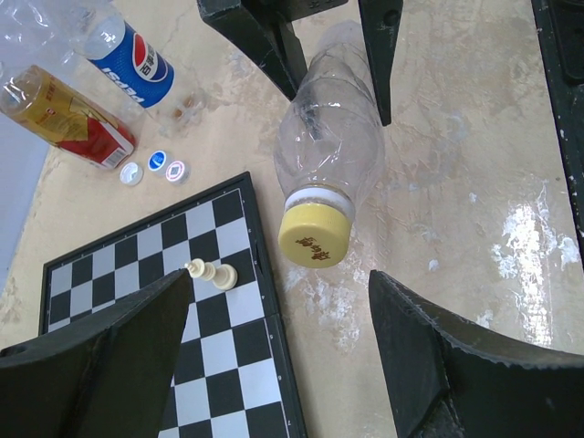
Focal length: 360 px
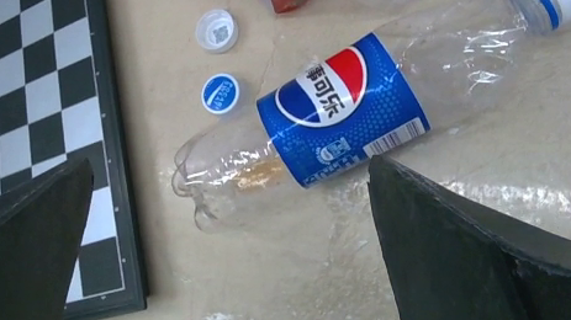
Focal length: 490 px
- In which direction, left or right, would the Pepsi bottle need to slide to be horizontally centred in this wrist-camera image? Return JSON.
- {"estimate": "left"}
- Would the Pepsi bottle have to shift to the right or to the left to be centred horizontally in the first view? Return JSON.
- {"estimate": "right"}
